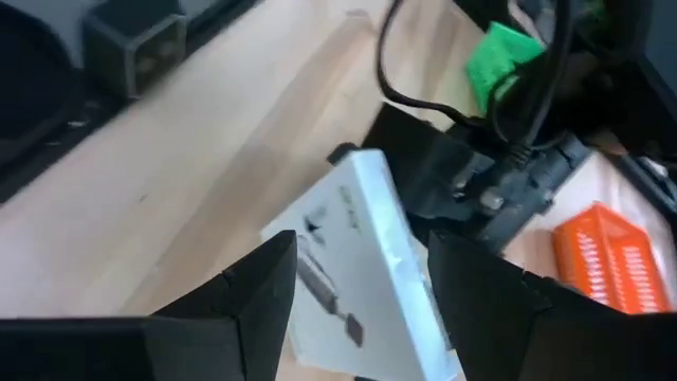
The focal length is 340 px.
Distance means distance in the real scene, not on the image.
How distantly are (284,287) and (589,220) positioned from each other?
387 mm

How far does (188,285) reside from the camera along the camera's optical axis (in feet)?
0.61

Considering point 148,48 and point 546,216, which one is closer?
point 148,48

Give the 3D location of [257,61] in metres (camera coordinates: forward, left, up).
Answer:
(0.266, 0.061, 0.098)

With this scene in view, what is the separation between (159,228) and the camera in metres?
0.19

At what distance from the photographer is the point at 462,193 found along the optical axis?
13.1 cm

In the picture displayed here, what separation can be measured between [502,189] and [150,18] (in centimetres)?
18.6

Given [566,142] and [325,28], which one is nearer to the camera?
[566,142]

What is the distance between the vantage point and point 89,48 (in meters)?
0.17

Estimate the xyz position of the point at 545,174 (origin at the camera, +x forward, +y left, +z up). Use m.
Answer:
(0.165, -0.101, 0.007)

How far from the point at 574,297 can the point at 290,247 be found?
6.4 centimetres

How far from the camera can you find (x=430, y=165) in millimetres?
125

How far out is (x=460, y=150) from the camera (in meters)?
0.12

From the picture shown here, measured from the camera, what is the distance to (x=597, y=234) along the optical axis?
345 mm

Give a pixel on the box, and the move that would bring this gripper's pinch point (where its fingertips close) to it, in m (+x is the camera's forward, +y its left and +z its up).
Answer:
[364, 264], offset (0.024, 0.000, -0.011)

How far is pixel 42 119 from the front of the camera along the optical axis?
178 millimetres

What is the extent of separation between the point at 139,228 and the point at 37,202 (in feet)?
0.15

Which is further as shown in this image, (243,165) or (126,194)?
(243,165)
